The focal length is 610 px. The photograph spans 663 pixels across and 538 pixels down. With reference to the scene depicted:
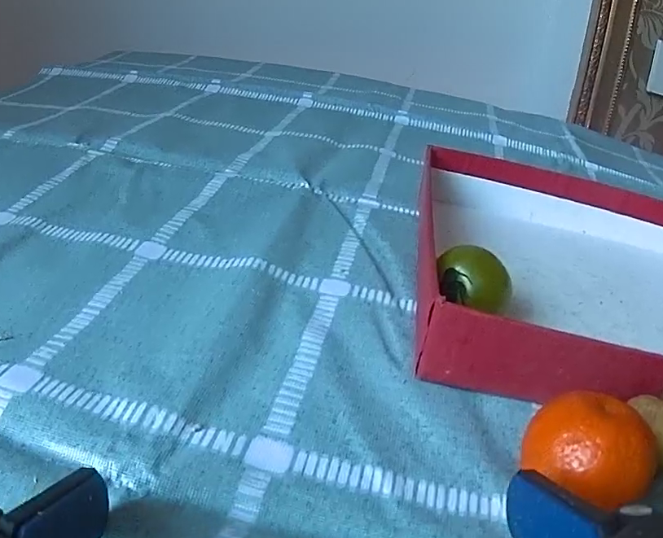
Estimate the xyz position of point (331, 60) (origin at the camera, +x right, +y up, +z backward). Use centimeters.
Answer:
(0.2, 31.5, -87.9)

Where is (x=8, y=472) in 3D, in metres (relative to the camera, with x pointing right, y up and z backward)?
(-0.094, -0.057, -0.151)

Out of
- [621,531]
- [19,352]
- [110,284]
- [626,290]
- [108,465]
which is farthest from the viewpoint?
[626,290]

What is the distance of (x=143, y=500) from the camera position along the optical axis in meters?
0.152

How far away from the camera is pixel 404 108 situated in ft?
1.956

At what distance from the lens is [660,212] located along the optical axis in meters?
0.359

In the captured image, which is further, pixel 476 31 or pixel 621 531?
pixel 476 31

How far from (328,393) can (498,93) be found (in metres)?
0.803

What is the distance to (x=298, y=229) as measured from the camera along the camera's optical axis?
314mm

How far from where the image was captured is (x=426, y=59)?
87.5 centimetres

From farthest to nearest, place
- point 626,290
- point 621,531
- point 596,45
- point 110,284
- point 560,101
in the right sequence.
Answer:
point 560,101, point 596,45, point 626,290, point 110,284, point 621,531

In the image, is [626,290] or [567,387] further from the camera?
[626,290]

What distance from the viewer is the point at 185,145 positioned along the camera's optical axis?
16.11 inches

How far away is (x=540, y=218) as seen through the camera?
0.366 m

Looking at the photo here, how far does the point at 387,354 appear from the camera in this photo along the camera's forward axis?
23.1 cm

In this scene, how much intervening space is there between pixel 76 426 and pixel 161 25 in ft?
2.671

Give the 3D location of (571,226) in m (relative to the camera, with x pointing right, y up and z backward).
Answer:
(0.152, 0.029, -0.364)

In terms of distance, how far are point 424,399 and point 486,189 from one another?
0.193 m

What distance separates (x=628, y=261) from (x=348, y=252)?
177 millimetres

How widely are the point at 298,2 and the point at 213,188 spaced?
23.63 inches

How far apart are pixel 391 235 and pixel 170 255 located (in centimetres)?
11.7

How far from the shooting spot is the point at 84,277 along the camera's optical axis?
25.0 centimetres

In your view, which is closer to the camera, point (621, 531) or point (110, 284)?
point (621, 531)
